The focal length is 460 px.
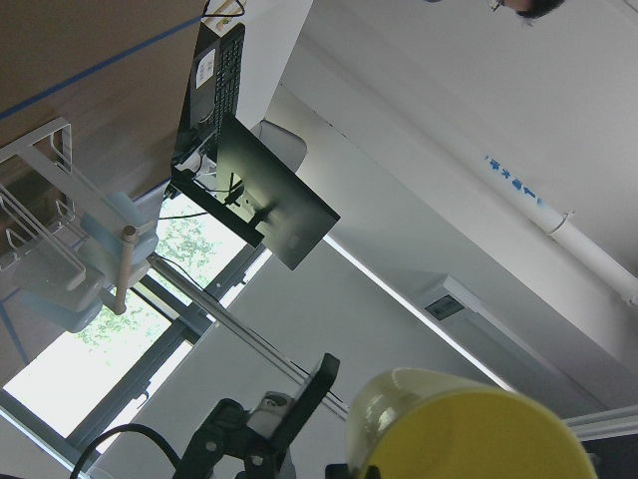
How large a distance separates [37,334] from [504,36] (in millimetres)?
2346

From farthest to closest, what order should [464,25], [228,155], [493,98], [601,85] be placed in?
[493,98] → [464,25] → [601,85] → [228,155]

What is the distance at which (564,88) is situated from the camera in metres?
2.303

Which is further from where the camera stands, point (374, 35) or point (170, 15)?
point (374, 35)

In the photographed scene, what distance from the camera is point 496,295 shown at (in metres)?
2.476

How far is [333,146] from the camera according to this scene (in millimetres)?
2396

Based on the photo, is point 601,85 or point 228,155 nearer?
point 228,155

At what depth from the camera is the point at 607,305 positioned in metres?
2.455

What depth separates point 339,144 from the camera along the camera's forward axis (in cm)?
236.4

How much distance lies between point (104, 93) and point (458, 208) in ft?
6.644

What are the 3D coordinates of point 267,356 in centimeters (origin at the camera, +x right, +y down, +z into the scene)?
(-14.3, 31.6, 127.8)

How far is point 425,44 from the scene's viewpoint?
2.531 metres

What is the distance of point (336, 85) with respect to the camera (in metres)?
2.416

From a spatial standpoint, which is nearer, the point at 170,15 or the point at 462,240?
the point at 170,15

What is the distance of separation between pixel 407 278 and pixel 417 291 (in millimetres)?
108

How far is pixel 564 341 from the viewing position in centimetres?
244.4

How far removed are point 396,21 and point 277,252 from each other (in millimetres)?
1808

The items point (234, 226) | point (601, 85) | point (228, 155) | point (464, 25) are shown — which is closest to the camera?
point (228, 155)

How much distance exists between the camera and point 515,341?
2577 mm

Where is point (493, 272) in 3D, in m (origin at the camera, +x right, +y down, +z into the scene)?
(0.895, 0.158, 2.380)

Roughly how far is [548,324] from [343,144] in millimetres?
1424

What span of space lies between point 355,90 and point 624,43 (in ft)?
4.053

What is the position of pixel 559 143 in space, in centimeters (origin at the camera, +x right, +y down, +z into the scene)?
(129.5, -53.3, 249.5)
